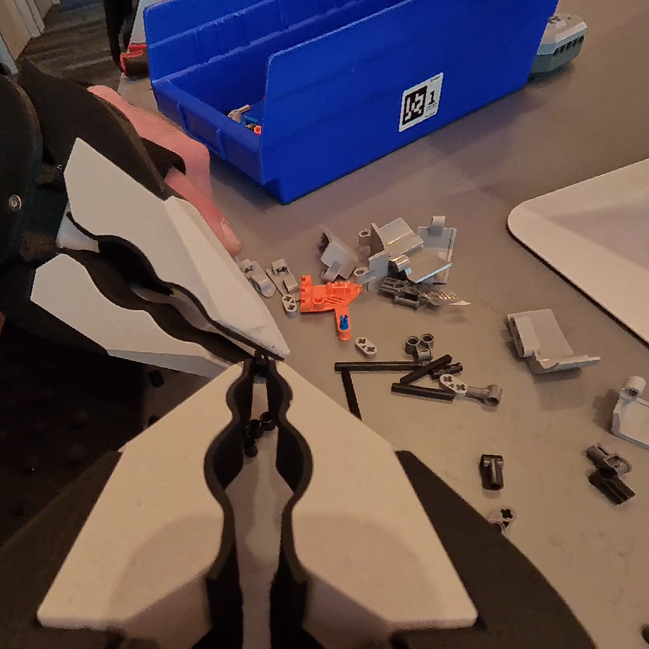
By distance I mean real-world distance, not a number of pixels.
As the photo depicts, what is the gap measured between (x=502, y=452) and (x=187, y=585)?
19.1cm

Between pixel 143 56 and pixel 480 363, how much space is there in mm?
703

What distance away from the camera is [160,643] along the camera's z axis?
0.06 m

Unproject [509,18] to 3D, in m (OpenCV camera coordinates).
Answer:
(0.136, -0.226, 0.423)

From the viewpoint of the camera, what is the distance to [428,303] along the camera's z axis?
0.29 metres

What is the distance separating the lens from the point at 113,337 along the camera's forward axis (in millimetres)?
161

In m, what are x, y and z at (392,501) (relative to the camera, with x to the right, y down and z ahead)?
(0.012, 0.033, 0.081)

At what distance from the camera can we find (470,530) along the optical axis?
0.08m

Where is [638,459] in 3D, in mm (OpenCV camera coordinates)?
(137, 62, 214)

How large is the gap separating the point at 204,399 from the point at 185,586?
5.2 cm

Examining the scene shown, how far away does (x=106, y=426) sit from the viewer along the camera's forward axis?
0.21 metres

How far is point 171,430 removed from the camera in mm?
94

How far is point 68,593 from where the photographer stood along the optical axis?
55mm

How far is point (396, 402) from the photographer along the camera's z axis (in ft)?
0.80

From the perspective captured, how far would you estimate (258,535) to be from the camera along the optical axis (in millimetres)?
191
